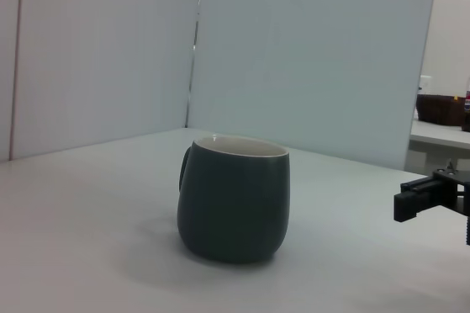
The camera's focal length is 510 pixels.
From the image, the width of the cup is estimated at 90 millimeters.
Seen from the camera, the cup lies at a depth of 400 millimeters.
